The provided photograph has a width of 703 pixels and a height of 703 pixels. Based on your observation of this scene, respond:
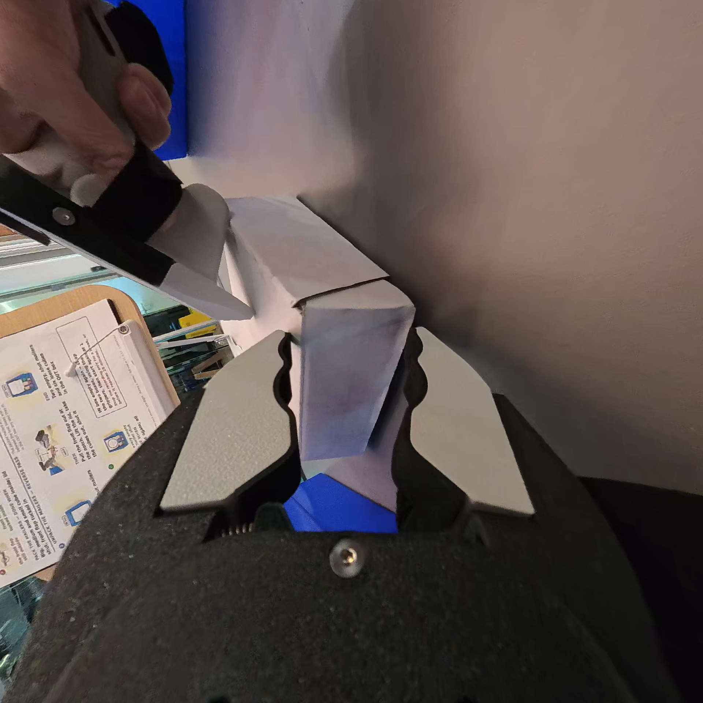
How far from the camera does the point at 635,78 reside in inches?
2.61

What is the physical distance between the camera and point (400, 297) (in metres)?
0.134

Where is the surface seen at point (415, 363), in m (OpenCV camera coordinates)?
(0.022, 0.004, 0.103)

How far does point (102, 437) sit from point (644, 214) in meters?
0.517

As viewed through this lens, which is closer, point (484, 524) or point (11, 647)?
point (484, 524)

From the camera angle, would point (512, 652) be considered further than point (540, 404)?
No

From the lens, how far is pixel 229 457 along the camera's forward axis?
0.070 metres

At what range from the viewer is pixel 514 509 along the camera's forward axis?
0.061 m

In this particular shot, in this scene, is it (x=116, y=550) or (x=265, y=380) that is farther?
(x=265, y=380)

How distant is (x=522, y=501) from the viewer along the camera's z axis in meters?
0.062

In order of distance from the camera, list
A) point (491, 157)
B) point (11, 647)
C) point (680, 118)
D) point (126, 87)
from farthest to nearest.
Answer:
point (11, 647), point (126, 87), point (491, 157), point (680, 118)

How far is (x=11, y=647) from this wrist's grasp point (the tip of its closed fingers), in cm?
416.1

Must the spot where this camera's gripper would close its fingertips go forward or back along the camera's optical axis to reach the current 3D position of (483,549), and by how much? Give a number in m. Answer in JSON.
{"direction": "back", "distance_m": 0.093}

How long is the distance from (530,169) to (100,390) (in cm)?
48.5

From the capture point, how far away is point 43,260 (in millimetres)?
3589

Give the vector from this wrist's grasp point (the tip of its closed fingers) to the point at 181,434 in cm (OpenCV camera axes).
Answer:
(-4.3, 3.0, -6.8)

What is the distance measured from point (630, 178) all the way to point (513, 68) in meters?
0.045

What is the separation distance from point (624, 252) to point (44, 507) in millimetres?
578

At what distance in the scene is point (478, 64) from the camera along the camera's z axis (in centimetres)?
8.9

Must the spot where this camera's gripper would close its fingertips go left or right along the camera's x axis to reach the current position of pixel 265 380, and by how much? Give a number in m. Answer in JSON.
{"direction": "left", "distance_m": 0.026}

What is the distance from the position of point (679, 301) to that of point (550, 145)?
53 mm

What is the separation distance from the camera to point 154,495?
0.062 m

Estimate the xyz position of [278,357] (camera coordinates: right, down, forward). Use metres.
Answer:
(-0.026, 0.002, 0.106)

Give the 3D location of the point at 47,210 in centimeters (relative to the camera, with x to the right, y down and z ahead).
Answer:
(-10.7, -5.0, 10.4)

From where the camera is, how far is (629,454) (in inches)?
3.70

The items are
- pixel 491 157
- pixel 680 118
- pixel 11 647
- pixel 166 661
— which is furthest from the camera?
pixel 11 647

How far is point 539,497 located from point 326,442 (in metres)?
0.141
